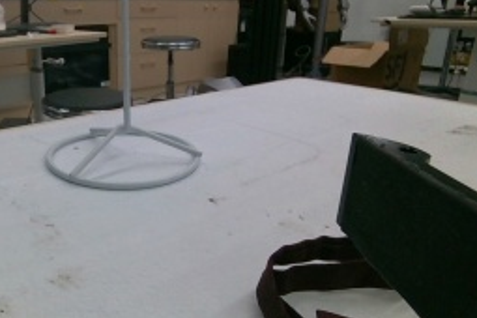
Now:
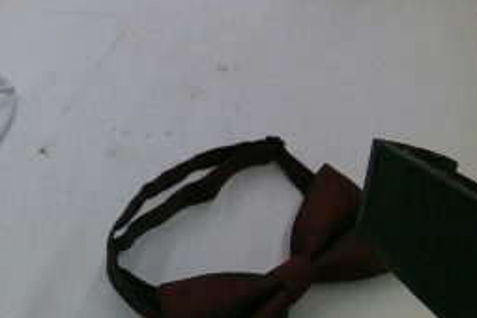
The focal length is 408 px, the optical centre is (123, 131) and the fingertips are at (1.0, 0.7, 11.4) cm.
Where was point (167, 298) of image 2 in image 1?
out of view
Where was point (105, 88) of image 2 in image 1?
[289, 182]
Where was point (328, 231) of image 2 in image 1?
out of view
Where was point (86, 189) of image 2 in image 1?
[248, 238]
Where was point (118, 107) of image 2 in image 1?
[299, 198]
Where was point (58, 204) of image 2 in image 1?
[214, 238]
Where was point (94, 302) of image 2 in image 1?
out of view
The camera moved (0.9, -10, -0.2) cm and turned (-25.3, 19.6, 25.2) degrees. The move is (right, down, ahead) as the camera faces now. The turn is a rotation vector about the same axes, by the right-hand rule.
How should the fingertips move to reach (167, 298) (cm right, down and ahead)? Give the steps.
Same point in image 1: out of view, so can't triangulate
Estimated depth ≈ 17.7 cm
Right of the camera = (x - centre x) * depth / focal length = (167 - 123) * 17.7 / 408 = 1.9 cm
Down from the camera = (y - centre y) * depth / focal length = (298 - 131) * 17.7 / 408 = 7.2 cm
Offset = (right, down, depth) - fingertips = (1.9, 7.2, 17.7) - (1.0, 0.7, 11.4) = (0.9, 6.5, 6.3) cm
Between the fingers? no
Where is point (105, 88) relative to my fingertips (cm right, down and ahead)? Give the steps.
Same point in image 1: (289, 182)
Lens distortion: small
With the camera's turn undone = (289, 182) rotated by (25.3, -19.6, -25.2) degrees = (115, -42)
Parallax in y = -42 - 88 = -130 px
Pixels from centre = -42 - 131 = -173 px
Depth = (focal length * move down - pixels from centre * move ahead) / parallax = (408 * (-10) - (-173) * (-0.2)) / (-130) = (-4080 - 34.6) / (-130) = -4114.6 / (-130) = 31.7 cm
Right of the camera = (x - centre x) * depth / focal length = (105 - 123) * 31.7 / 408 = -1.4 cm
Down from the camera = (y - centre y) * depth / focal length = (88 - 131) * 31.7 / 408 = -3.3 cm
Offset = (right, down, depth) - fingertips = (-1.4, -3.3, 31.7) - (1.0, 0.7, 11.4) = (-2.4, -4.0, 20.3) cm
Between the fingers? no
